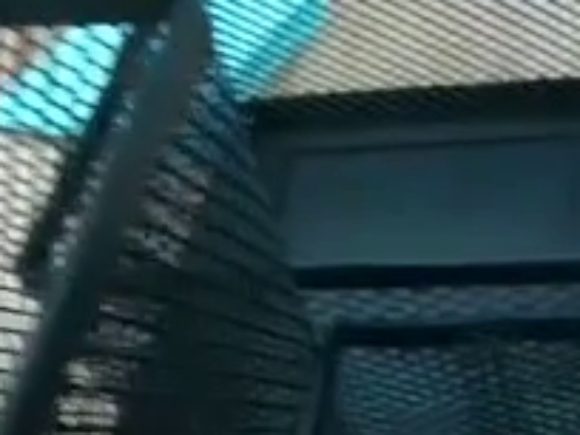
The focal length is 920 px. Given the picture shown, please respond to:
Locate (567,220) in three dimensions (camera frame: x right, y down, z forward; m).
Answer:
(0.063, 0.000, 0.206)

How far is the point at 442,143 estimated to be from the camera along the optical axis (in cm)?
23.4

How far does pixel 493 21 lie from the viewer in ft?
0.740

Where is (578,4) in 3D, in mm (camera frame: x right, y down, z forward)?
(68, -50, 214)

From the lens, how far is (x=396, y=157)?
23.5 cm

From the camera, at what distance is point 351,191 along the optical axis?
23.0cm

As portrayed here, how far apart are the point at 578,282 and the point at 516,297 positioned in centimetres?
1.4

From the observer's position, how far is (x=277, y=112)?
0.844ft

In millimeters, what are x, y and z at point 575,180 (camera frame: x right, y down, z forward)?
(68, -9, 214)

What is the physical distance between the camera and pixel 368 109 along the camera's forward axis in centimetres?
24.8

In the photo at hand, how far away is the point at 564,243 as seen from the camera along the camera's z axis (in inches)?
7.90

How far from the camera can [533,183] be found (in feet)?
0.712

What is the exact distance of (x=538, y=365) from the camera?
175 millimetres
